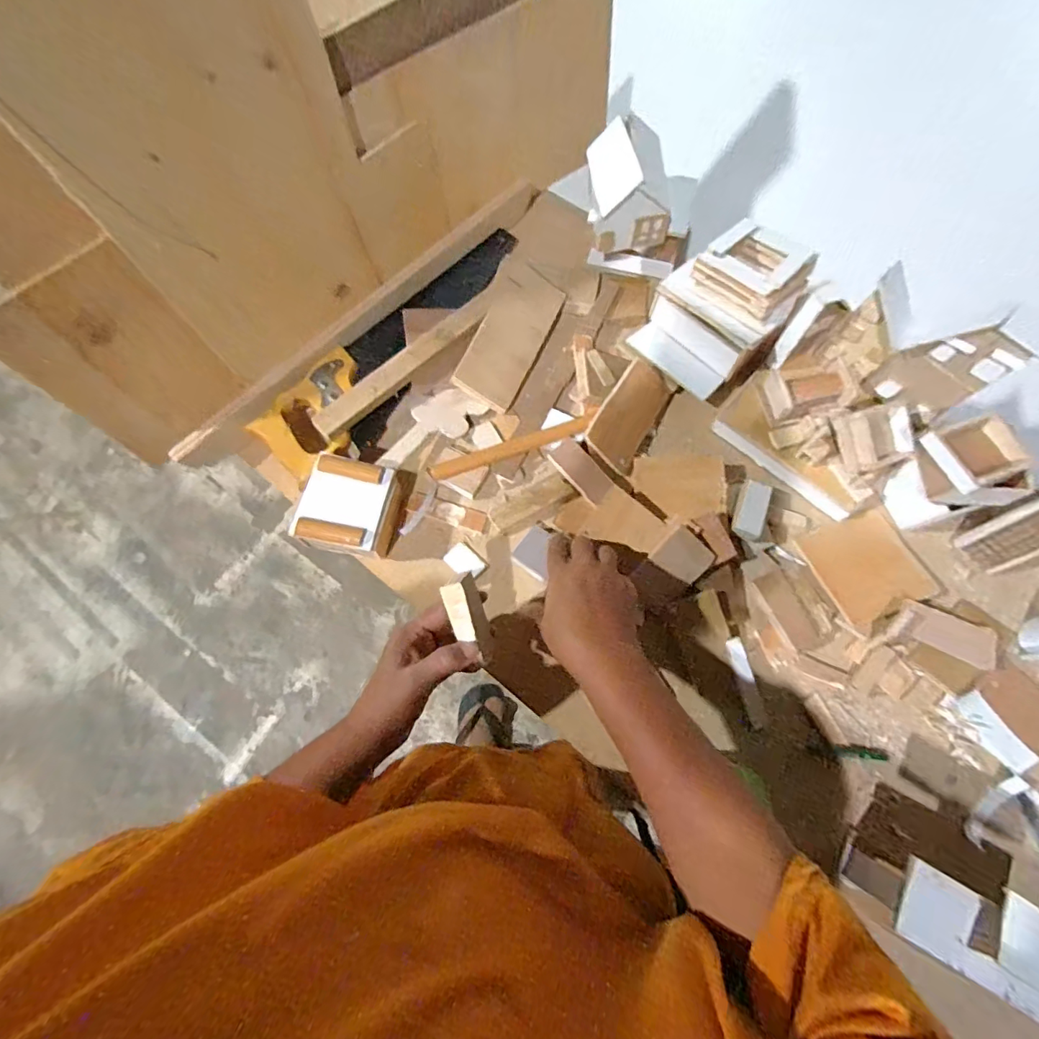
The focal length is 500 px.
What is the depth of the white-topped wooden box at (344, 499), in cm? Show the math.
Edge pixels: (300, 494), (404, 520)
True size ≈ 11.0 cm
Size in the image = √((404 − 300)² + (520 − 494)²) = 107 px
Distance from the camera = focal length × true size ÷ size in the image = 500 × 11.0 ÷ 107 = 51.4 cm
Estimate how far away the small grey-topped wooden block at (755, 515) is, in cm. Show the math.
Edge pixels: (753, 480), (748, 543)
True size ≈ 6.5 cm
Size in the image = √((753 − 748)² + (543 − 480)²) = 63 px
Distance from the camera = focal length × true size ÷ size in the image = 500 × 6.5 ÷ 63 = 51.6 cm
